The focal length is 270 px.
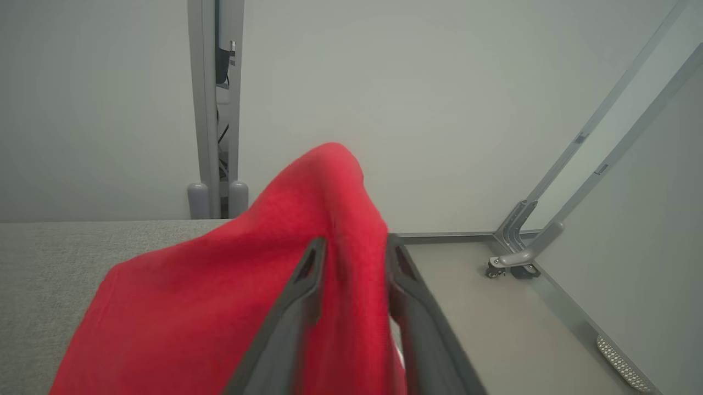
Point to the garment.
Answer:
[247,285]

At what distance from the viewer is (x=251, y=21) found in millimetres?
405

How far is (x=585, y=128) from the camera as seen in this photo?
0.79 metres

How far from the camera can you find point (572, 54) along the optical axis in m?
0.60

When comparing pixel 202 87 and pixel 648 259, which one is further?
pixel 648 259

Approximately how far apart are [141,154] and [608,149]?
120.6 centimetres

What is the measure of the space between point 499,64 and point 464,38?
4.55 inches

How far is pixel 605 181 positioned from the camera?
70.9 centimetres

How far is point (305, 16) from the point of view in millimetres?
420

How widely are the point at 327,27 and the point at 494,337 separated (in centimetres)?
87.0

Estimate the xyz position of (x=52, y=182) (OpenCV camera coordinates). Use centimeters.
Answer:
(-52.9, -6.9, 45.7)

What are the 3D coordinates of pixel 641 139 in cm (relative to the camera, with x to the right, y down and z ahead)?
(72.7, -20.9, 64.6)

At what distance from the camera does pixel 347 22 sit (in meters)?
0.44

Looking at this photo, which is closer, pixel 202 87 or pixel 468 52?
pixel 202 87

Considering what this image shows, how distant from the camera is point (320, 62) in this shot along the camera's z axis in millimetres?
472

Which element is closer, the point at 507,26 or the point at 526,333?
the point at 507,26

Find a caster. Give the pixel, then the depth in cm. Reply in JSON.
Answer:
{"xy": [492, 272], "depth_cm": 95.4}

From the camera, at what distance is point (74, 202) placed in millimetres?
492

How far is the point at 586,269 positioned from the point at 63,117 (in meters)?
1.21
